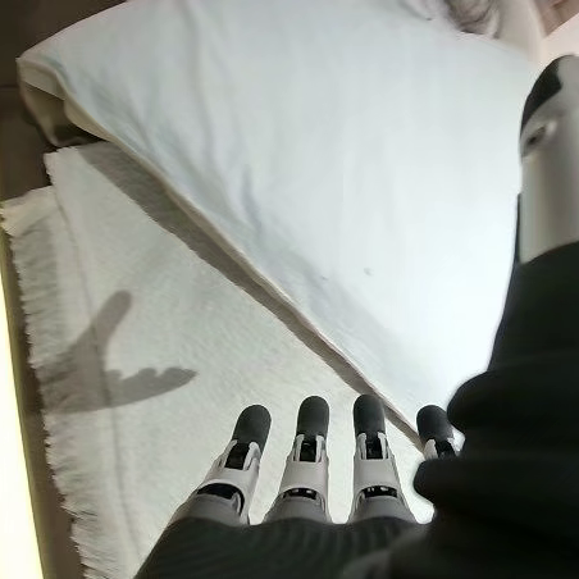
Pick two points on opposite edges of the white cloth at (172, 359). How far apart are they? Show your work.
Physical size ≈ 23.3 cm
Endpoints: (43, 390), (301, 329)
Apparent size = √((301 − 43)² + (390 − 329)²) = 265 px
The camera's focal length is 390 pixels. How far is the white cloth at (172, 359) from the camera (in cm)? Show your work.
Distance from the camera = focal length × physical size ÷ apparent size = 390 × 23.3 ÷ 265 = 34.3 cm
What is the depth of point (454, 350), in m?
0.384
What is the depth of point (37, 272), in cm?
35.5
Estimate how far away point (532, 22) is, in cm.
135.2
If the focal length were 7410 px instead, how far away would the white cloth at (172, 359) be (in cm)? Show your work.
Distance from the camera = focal length × physical size ÷ apparent size = 7410 × 23.3 ÷ 265 = 651.5 cm
